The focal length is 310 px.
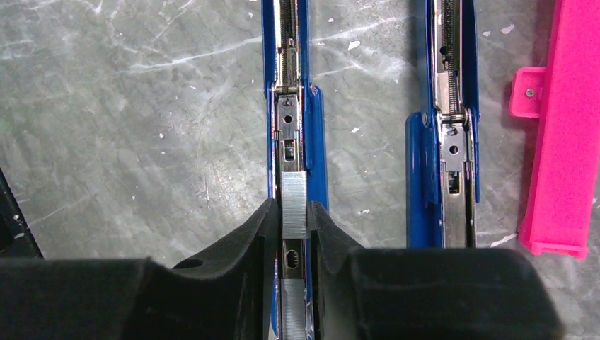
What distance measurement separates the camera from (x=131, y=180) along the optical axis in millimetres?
197

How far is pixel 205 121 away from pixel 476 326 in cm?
18.4

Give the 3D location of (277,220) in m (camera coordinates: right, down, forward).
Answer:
(-0.012, 0.022, 0.129)

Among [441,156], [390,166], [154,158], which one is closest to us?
[441,156]

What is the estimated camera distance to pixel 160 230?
0.195m

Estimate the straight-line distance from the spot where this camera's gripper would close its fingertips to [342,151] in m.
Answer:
0.049

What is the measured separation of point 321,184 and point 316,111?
0.041 meters

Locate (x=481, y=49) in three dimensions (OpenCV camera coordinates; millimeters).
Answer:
(96, -65, 166)

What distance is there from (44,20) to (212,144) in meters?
0.146

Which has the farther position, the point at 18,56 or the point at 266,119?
the point at 18,56

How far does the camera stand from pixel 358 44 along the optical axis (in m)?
0.175

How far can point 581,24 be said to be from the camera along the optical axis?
0.464 ft

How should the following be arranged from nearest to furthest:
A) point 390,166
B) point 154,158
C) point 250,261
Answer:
point 250,261 → point 390,166 → point 154,158

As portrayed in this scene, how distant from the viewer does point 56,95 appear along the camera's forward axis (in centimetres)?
20.4

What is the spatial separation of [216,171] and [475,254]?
0.564 feet

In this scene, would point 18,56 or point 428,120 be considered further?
point 18,56

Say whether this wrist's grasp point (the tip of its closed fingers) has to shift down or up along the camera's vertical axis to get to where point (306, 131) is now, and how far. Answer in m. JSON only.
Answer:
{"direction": "up", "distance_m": 0.038}

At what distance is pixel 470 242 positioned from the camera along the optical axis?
14.6cm

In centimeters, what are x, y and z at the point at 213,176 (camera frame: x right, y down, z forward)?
(-5.7, 0.5, 18.9)

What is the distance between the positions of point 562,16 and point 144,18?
0.756 ft

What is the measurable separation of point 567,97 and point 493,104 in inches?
1.21

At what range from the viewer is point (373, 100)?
0.175m

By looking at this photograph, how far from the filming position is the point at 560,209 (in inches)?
5.88

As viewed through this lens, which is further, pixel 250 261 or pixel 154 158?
pixel 154 158

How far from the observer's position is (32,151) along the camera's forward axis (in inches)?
8.17

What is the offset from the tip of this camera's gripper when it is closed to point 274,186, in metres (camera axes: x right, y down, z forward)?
(-0.010, -0.009, 0.008)

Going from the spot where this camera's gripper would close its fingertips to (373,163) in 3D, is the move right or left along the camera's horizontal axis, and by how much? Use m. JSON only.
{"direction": "right", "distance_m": 0.044}
